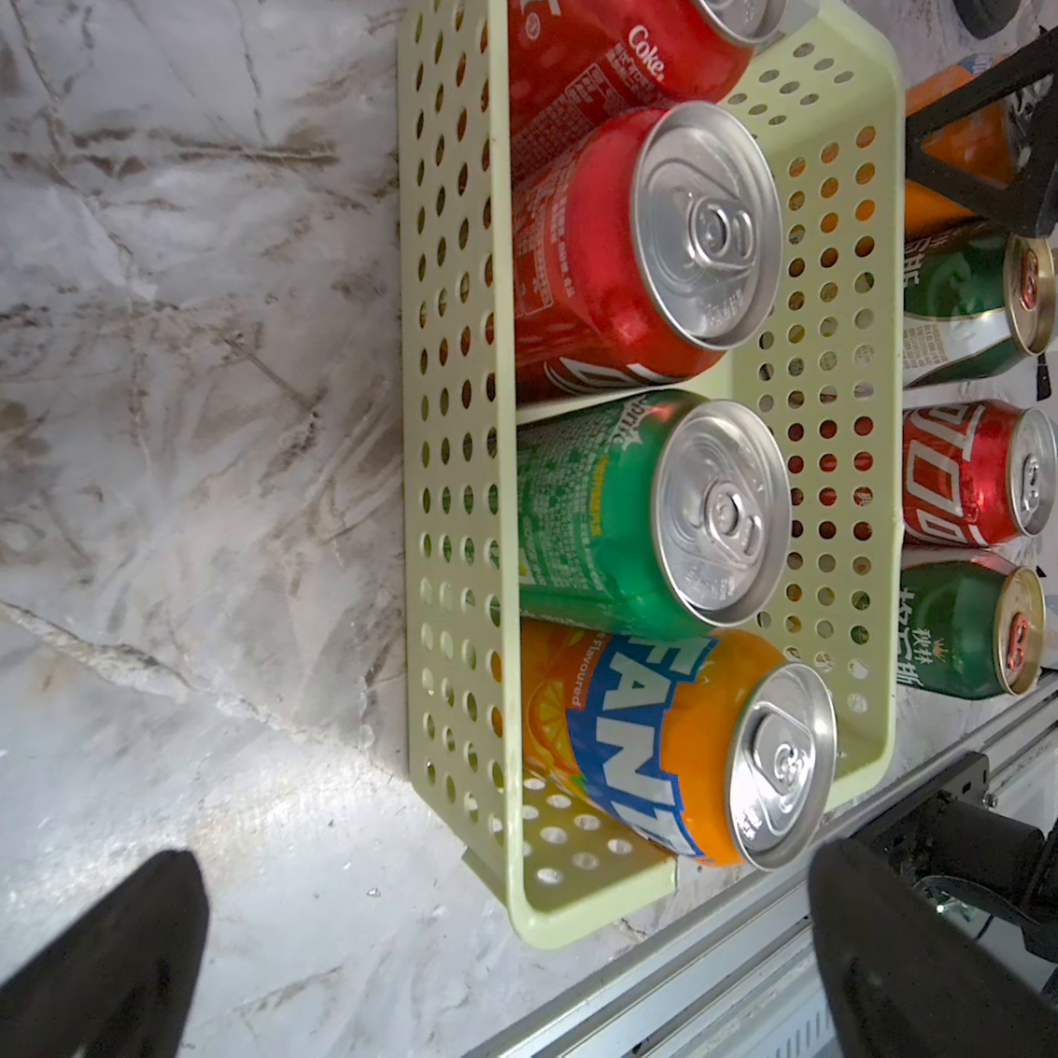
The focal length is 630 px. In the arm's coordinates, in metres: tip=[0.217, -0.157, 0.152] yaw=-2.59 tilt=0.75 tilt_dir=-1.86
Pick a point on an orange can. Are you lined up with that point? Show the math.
Orange can: at (686, 733)
Going straight down, the gripper lands at: (263, 684)
Offset right in the image ≈ 0.082 m
Offset up in the image ≈ -0.002 m
Image right, in the arm's axes = (cos(yaw), sin(yaw)) = (cos(-2.59), sin(-2.59)) = (-0.852, -0.524)
Image up, in the arm's axes = (-sin(yaw), cos(yaw)) = (0.524, -0.852)
Move = offset right * image right + offset up * image up = 0.082 * (-0.852, -0.524) + (-0.002) * (0.524, -0.852) = (-0.071, -0.041) m
Target = tip + move = (0.217, -0.157) + (-0.071, -0.041) = (0.146, -0.198) m
Length of the move = sqrt((-0.071)^2 + (-0.041)^2) = 0.082 m
Lined up (within 0.02 m)? 0.082 >= 0.02, so no
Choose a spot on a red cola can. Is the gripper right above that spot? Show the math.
Red cola can: at (649, 219)
Going straight down, the gripper lands at: (263, 684)
Offset right in the image ≈ 0.057 m
Offset up in the image ≈ 0.116 m
Image right, in the arm's axes = (cos(yaw), sin(yaw)) = (cos(-2.59), sin(-2.59)) = (-0.852, -0.524)
Image up, in the arm's axes = (-sin(yaw), cos(yaw)) = (0.524, -0.852)
Move = offset right * image right + offset up * image up = 0.057 * (-0.852, -0.524) + 0.116 * (0.524, -0.852) = (0.012, -0.129) m
Target = tip + move = (0.217, -0.157) + (0.012, -0.129) = (0.229, -0.286) m
Length of the move = sqrt(0.012^2 + (-0.129)^2) = 0.130 m
Lined up (within 0.02 m)? 0.130 >= 0.02, so no
